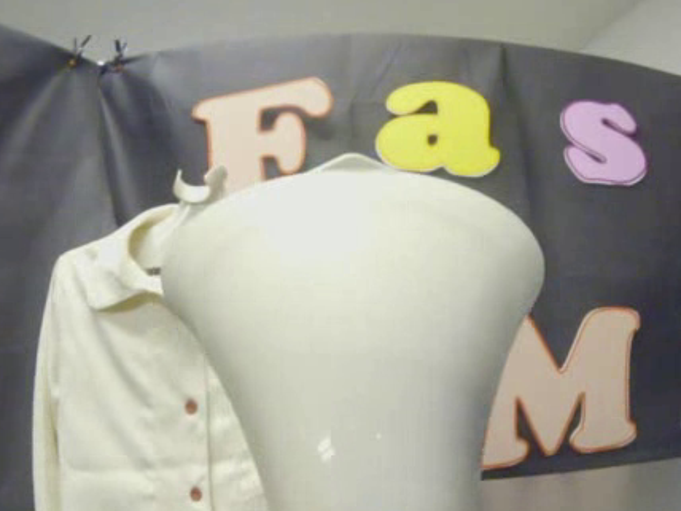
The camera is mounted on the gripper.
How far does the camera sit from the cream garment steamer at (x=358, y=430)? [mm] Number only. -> 88
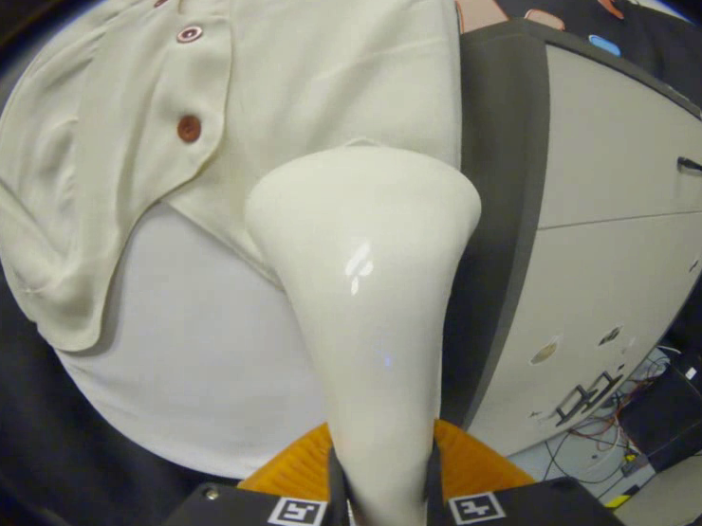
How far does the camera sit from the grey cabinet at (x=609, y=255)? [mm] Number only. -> 195
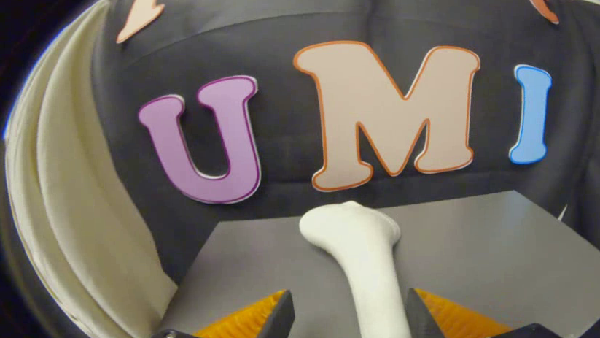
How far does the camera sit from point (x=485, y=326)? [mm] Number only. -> 60
